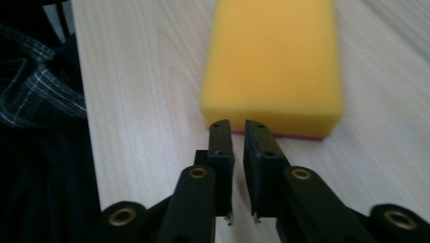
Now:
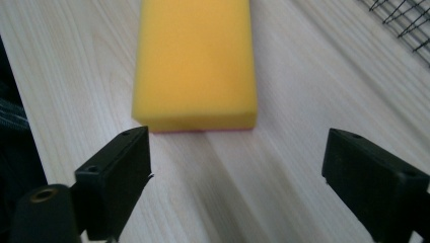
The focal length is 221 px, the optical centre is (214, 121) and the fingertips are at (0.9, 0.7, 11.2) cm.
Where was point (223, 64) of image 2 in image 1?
[303, 61]
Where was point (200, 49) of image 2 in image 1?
[277, 45]
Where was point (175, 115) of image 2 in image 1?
[246, 110]
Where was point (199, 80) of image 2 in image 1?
[275, 75]
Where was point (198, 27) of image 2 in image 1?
[275, 24]
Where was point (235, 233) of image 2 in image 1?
out of view
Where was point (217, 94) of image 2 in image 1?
[296, 92]
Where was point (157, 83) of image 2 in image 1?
[228, 75]
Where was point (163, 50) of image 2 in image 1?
[237, 43]
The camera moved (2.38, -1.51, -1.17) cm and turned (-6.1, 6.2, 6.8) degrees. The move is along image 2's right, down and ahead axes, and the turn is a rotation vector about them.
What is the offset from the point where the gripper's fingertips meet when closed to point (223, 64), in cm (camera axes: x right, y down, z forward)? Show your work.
In image 1: (303, 61)
Lens distortion: small
With the camera's turn undone = (303, 61) rotated by (6.1, -6.2, -6.8) degrees = (270, 29)
Parallax in x = 270 − 223 = 47 px
Pixels from centre = 270 − 214 = 56 px
Depth = (focal length × move right − pixels from centre × move ahead) / parallax = (221 × 2.38 − 56 × (-1.17)) / 47 = (525.98 − (-65.52)) / 47 = 591.5 / 47 = 12.6 cm
Right of the camera = (x − centre x) × depth / focal length = (223 − 214) × 12.6 / 221 = 0.5 cm
Down from the camera = (y − centre y) × depth / focal length = (64 − 121) × 12.6 / 221 = -3.2 cm
From the fingertips = (right, down, depth) − fingertips = (0.5, -3.2, 12.6) − (0.9, 0.7, 11.2) = (-0.4, -3.9, 1.4) cm
Between the fingers? no
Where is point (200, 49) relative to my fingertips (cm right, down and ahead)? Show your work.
In image 1: (277, 45)
Lens distortion: small
With the camera's turn undone = (277, 45) rotated by (6.1, -6.2, -6.8) degrees = (243, 14)
Parallax in x = 243 − 200 = 43 px
Pixels from centre = 243 − 214 = 29 px
Depth = (focal length × move right − pixels from centre × move ahead) / parallax = (221 × 2.38 − 29 × (-1.17)) / 43 = (525.98 − (-33.93)) / 43 = 559.91 / 43 = 13.0 cm
Right of the camera = (x − centre x) × depth / focal length = (200 − 214) × 13.0 / 221 = -0.8 cm
Down from the camera = (y − centre y) × depth / focal length = (49 − 121) × 13.0 / 221 = -4.2 cm
From the fingertips = (right, down, depth) − fingertips = (-0.8, -4.2, 13.0) − (0.9, 0.7, 11.2) = (-1.7, -4.9, 1.8) cm
Between the fingers? no
